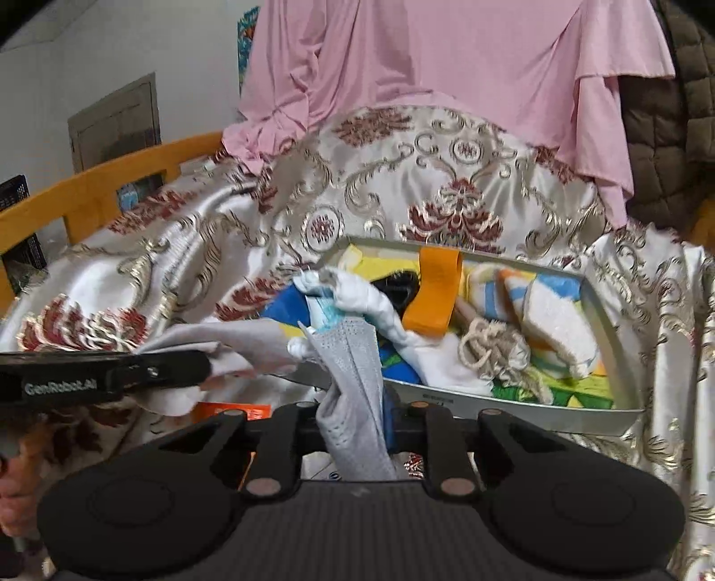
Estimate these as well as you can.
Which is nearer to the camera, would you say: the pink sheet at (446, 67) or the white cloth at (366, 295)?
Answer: the white cloth
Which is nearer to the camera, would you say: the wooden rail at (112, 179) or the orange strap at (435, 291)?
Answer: the orange strap
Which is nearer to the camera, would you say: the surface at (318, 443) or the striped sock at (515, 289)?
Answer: the surface at (318, 443)
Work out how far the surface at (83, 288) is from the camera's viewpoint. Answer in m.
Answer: approximately 0.248 m
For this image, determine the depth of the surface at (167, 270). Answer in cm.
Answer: approximately 31.7 cm
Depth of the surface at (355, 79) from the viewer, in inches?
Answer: approximately 32.6 in
